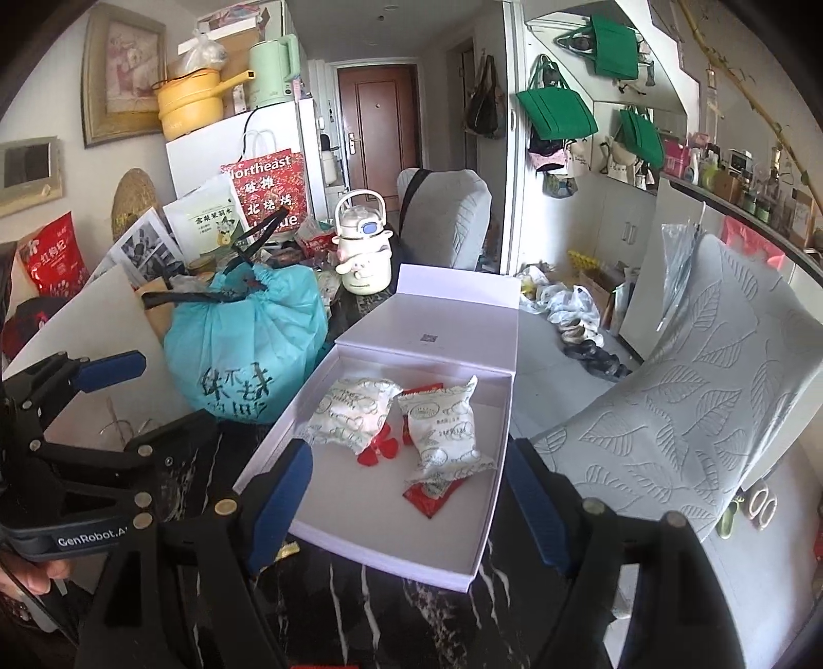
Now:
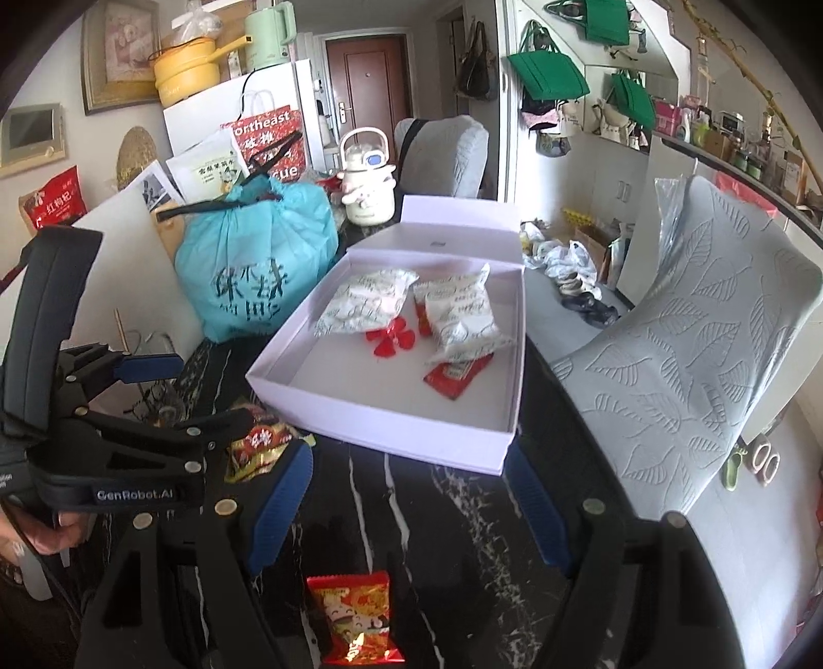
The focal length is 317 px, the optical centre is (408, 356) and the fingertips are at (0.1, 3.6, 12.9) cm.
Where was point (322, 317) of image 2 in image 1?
[306, 426]
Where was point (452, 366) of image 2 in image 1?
[431, 484]
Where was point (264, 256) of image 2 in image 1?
[248, 360]
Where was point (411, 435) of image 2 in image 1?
[384, 563]
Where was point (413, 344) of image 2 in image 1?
[396, 452]
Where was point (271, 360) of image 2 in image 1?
[257, 470]
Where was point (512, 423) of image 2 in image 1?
[477, 559]
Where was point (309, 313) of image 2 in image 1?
[294, 417]
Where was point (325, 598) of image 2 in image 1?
out of view
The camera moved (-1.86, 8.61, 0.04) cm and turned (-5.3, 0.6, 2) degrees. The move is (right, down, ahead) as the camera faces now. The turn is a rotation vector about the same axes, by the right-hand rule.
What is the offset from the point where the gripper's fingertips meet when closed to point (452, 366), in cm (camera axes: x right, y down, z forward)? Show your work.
In image 1: (431, 484)
Lens distortion: too large to triangulate
Estimated depth ≈ 30.3 cm
Right of the camera = (x - centre x) * depth / focal length = (452 - 408) * 30.3 / 317 = 4.2 cm
Down from the camera = (y - centre y) * depth / focal length = (366 - 356) * 30.3 / 317 = 1.0 cm
From the fingertips = (right, down, depth) - fingertips = (4.2, 1.0, 30.3) - (0.1, 3.6, 12.9) = (4.1, -2.6, 17.4) cm
Would the fingertips close on that exact spot? no
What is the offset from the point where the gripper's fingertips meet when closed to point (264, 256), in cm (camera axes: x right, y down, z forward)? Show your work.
In image 1: (248, 360)
Lens distortion: too large to triangulate
Estimated depth ≈ 29.0 cm
Right of the camera ≈ -14.7 cm
Down from the camera ≈ -10.3 cm
From the fingertips = (right, down, depth) - fingertips = (-14.7, -10.3, 29.0) - (0.1, 3.6, 12.9) = (-14.8, -13.9, 16.1) cm
Would the fingertips close on that exact spot? no
